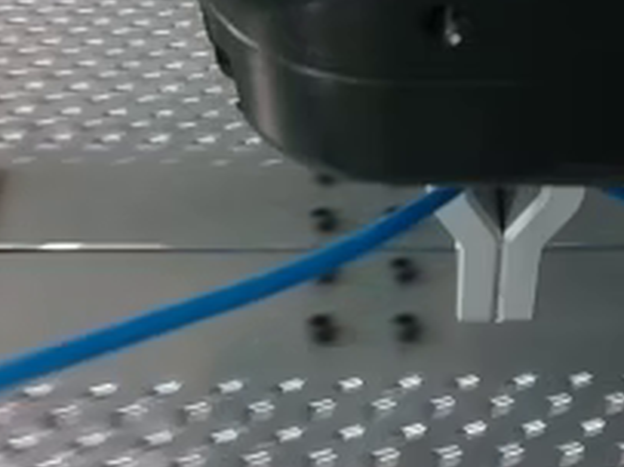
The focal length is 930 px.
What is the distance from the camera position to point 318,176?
0.399m

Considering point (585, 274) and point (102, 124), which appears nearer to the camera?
point (585, 274)

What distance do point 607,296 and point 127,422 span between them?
0.177 metres

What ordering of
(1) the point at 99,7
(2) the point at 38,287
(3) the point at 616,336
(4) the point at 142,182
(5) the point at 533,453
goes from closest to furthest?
1. (5) the point at 533,453
2. (3) the point at 616,336
3. (2) the point at 38,287
4. (4) the point at 142,182
5. (1) the point at 99,7

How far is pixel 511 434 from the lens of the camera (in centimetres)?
29.6

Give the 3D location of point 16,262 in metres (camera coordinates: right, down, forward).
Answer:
(-0.107, 0.011, 0.361)

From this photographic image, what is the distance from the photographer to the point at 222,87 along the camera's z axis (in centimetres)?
45.1

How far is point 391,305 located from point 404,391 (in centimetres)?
4.0

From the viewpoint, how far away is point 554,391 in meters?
0.310

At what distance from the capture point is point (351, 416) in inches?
11.95

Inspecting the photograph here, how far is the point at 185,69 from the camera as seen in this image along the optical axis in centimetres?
46.3

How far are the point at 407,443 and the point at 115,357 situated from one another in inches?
4.06

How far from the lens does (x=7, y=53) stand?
47.2 centimetres

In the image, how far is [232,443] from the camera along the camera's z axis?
0.973ft

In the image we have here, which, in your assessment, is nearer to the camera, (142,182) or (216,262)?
(216,262)

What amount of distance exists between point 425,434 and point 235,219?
0.126 m

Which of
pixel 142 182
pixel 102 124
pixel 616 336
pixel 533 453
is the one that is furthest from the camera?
pixel 102 124

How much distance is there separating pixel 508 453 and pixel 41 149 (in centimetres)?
23.9

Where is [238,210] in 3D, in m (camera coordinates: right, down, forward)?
(-0.029, -0.009, 0.383)

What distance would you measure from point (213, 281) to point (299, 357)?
0.050 meters

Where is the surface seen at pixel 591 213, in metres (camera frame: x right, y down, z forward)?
(0.117, -0.009, 0.381)

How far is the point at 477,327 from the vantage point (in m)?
0.332
